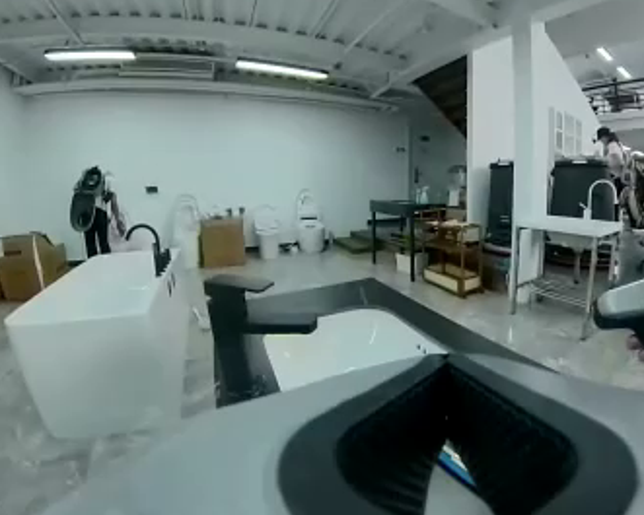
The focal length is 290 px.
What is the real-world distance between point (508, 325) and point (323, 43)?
398.4 centimetres

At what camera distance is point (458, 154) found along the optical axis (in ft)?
15.87

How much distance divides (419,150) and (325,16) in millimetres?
2946

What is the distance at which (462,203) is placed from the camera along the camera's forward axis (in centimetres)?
374.5

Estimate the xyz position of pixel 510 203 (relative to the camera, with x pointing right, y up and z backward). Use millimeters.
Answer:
(1945, 551, -2601)

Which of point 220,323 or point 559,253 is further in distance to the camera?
point 559,253

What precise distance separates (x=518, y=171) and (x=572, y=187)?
0.56m

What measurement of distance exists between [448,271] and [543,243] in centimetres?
112.8

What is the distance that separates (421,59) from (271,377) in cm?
407.4

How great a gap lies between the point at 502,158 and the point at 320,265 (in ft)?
9.50

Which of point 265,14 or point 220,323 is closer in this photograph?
point 220,323

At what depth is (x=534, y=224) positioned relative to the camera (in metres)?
1.81

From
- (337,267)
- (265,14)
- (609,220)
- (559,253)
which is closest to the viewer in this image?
(609,220)

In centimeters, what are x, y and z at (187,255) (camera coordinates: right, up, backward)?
(-193.3, -0.3, -443.6)

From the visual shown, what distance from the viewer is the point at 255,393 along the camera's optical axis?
1.588 ft

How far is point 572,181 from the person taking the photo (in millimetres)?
1915

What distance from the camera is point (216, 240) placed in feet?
14.75

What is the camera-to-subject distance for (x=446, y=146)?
15.896ft

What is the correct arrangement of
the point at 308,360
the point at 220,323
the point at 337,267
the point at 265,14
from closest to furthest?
the point at 220,323, the point at 308,360, the point at 265,14, the point at 337,267

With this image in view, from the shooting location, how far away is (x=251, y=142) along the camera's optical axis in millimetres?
4951

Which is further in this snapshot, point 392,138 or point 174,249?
point 392,138

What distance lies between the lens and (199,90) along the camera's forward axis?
452.2 cm

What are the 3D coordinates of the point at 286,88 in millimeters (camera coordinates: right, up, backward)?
(-739, 2745, -4616)
